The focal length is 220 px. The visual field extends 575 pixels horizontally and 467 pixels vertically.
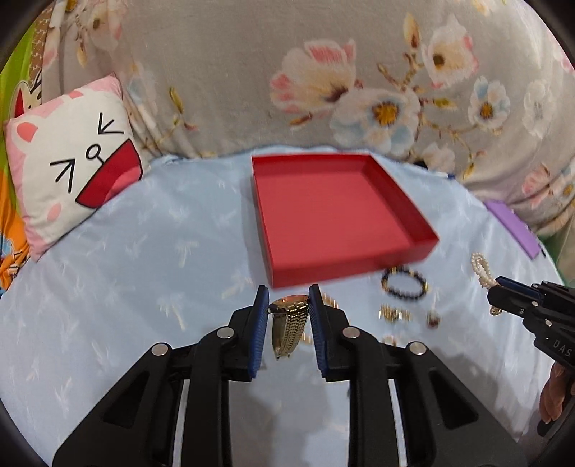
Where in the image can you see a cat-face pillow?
[72,172]

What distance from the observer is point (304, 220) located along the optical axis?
1.116 ft

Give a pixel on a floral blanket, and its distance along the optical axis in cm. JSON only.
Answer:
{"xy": [323, 72], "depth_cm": 35.6}

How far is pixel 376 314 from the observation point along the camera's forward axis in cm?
22.9

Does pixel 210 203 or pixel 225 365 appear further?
pixel 210 203

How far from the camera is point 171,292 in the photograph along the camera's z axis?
0.764ft

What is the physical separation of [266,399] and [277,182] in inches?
13.70

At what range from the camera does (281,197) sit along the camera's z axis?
0.376 m

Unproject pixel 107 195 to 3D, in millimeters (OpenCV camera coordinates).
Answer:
(-376, -79, 345)

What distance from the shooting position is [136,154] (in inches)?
15.75

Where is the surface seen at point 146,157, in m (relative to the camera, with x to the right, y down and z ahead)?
(-0.381, -0.206, 0.485)

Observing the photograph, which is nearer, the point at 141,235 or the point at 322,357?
the point at 322,357

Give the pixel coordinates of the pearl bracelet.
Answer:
(482,268)

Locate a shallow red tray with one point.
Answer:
[424, 237]

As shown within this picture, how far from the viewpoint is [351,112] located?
42.6cm

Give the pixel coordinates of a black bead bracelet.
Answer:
(404, 284)

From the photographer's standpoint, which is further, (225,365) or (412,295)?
(412,295)

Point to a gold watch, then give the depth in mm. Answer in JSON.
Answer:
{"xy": [289, 323], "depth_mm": 115}

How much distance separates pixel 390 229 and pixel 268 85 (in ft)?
1.202

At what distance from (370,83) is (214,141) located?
15.00 inches

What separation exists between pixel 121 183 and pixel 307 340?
462 mm

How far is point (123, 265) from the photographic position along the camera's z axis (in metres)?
0.252

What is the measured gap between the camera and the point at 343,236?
32.0 centimetres
